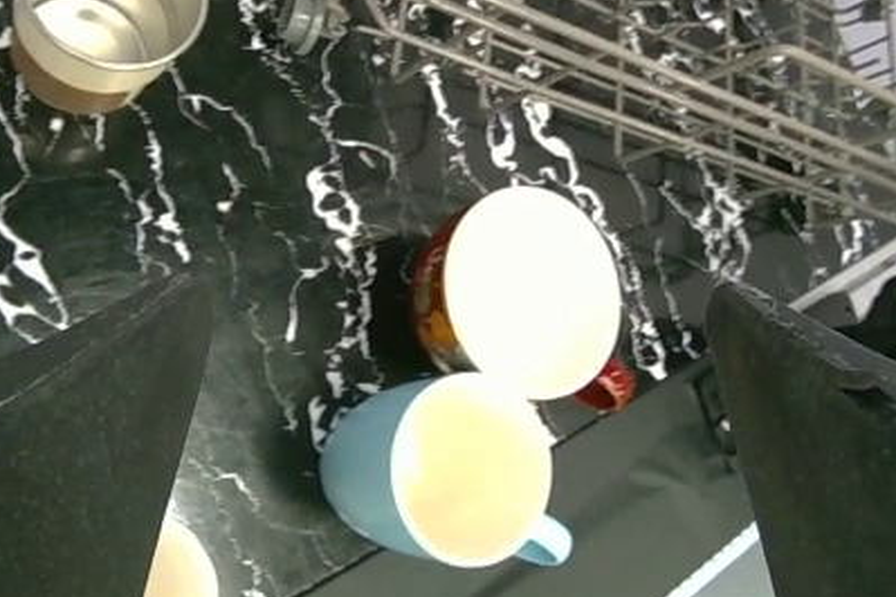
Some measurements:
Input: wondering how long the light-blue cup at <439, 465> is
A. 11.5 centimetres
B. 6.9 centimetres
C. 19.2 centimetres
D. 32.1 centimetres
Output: A
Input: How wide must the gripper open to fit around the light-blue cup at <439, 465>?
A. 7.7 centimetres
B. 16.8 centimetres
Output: A
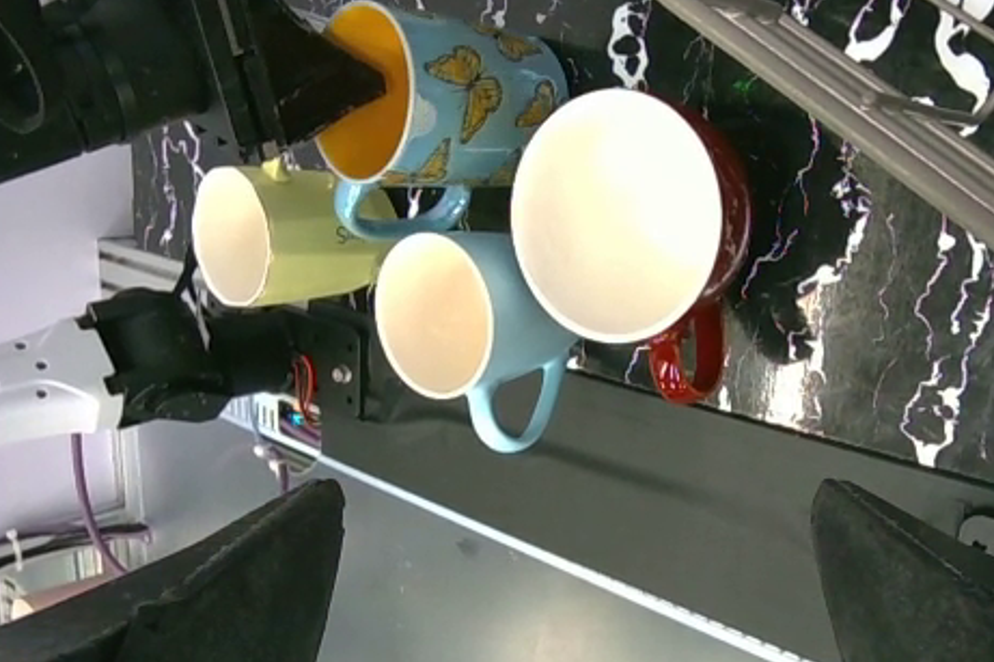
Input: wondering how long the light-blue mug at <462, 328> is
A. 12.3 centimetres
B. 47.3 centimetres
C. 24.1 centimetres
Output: A
